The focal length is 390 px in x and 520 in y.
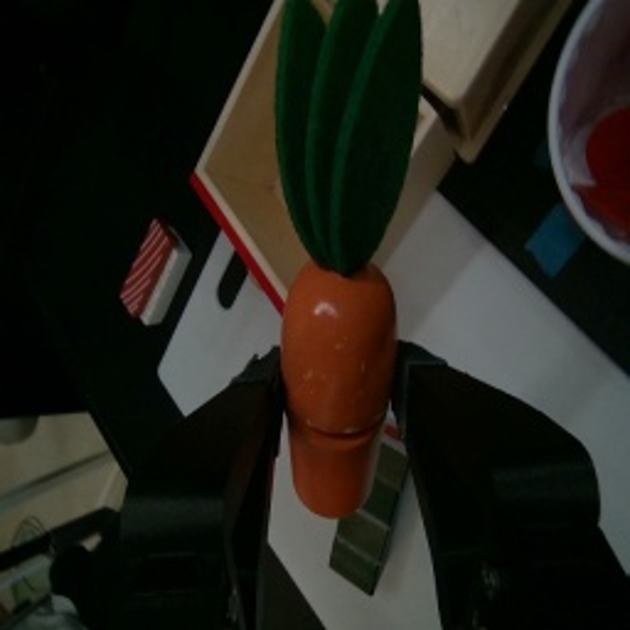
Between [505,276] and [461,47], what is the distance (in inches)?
4.47

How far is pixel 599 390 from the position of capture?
229mm

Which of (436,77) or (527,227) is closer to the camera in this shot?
(436,77)

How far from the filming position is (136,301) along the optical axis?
1.218 feet

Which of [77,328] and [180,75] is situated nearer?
[180,75]

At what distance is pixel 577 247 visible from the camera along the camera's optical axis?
9.13 inches

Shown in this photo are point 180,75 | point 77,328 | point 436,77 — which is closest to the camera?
point 436,77

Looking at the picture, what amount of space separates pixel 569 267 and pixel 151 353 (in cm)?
37.3

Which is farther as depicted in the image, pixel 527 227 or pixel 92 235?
pixel 92 235

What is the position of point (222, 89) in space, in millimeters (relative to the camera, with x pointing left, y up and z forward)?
(85, 157, 356)

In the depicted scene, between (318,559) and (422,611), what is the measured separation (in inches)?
3.31

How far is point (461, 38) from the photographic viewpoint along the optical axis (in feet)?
0.627

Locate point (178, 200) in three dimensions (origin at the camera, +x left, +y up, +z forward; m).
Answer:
(0.135, 0.086, 0.383)

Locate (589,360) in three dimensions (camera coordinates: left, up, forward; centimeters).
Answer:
(-16.6, -2.0, 23.1)

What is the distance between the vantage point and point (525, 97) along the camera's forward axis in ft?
0.804

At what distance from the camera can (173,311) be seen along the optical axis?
38.8 centimetres

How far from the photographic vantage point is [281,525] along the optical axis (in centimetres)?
32.9

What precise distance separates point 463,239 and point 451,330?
47 mm

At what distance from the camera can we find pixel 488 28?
18.5 cm

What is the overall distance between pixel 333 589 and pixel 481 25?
0.997 feet

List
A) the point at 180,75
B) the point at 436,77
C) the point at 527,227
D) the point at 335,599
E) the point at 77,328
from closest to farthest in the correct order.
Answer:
the point at 436,77 < the point at 527,227 < the point at 335,599 < the point at 180,75 < the point at 77,328

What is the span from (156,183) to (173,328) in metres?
0.115

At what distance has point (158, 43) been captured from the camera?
39.5cm
